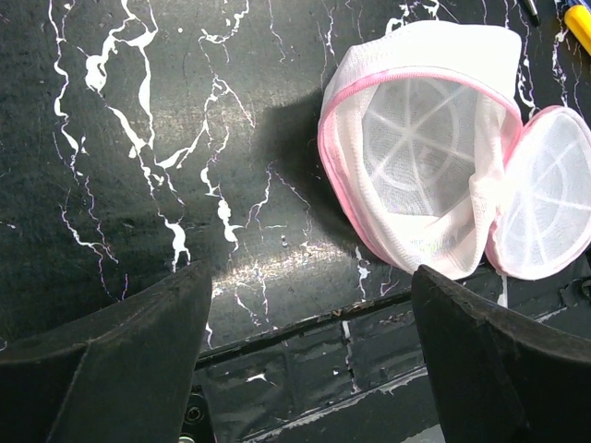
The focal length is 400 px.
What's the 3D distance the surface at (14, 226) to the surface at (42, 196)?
Roughly 2.2 cm in a straight line.
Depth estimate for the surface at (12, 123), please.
Depth: 22.8 cm.
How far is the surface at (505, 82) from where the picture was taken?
The camera is 23.1 cm from the surface at (505, 82).
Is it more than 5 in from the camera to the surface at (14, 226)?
yes
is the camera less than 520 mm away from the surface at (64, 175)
yes
